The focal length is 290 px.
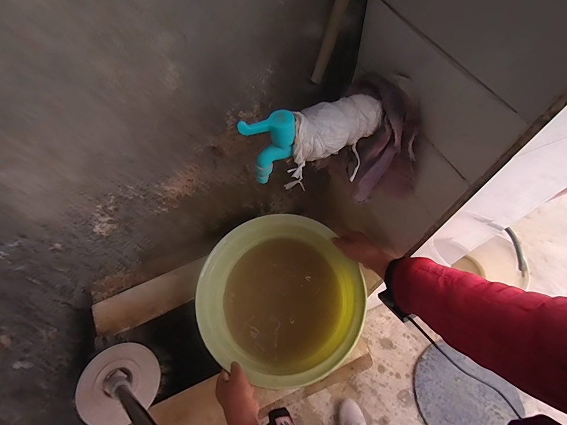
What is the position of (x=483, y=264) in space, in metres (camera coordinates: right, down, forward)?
(0.810, 0.210, 1.183)

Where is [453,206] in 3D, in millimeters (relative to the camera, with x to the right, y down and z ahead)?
(220, -8, 377)

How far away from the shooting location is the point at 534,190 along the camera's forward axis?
1.455m

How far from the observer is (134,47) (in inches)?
13.32

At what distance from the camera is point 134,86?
377mm

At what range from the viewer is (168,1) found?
1.041 feet

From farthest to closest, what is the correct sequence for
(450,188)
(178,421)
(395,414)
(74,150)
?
1. (395,414)
2. (178,421)
3. (74,150)
4. (450,188)

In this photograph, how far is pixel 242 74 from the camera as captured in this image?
421 millimetres

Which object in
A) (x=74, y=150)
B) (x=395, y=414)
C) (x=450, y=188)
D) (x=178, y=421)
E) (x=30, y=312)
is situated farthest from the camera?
(x=395, y=414)

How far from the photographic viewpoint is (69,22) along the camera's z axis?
299 mm

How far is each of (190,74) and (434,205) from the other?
1.272 feet

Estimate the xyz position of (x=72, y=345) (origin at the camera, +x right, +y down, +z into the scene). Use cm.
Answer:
(-54.7, 34.4, 75.5)

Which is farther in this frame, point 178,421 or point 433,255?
point 433,255

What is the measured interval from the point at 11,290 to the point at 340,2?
83.5 centimetres

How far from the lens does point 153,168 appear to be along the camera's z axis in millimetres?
508

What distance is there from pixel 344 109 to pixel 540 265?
4.764 ft

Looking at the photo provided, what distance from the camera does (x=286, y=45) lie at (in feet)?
1.321

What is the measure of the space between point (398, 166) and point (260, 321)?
1.528 ft

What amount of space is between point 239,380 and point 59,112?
1.559ft

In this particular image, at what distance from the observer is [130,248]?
2.252ft

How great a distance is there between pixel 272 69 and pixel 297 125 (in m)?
0.136

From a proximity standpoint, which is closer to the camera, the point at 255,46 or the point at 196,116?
the point at 255,46

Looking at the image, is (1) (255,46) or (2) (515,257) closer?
(1) (255,46)
